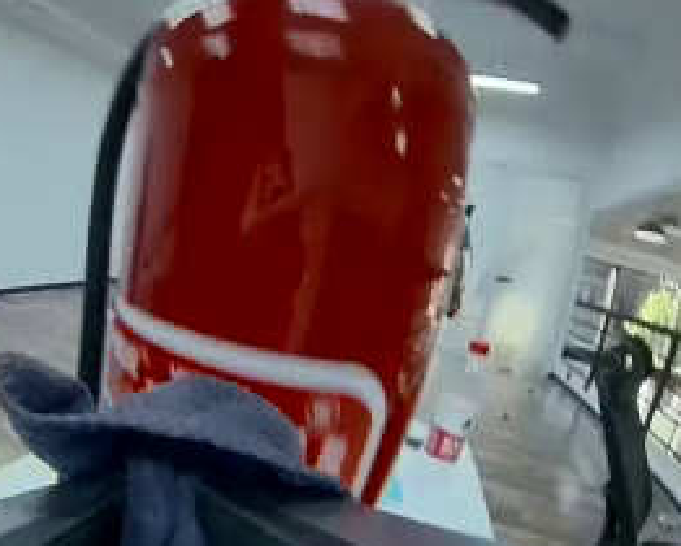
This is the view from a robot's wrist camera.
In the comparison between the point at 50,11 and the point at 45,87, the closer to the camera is the point at 50,11.
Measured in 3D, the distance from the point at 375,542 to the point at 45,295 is 4.50 m.
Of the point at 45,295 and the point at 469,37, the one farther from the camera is the point at 469,37.
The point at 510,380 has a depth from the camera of 4.75 m.
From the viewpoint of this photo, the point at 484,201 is 5.26 m away.
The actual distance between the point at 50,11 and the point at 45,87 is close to 0.79 m.
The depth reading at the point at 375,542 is 0.07 m.
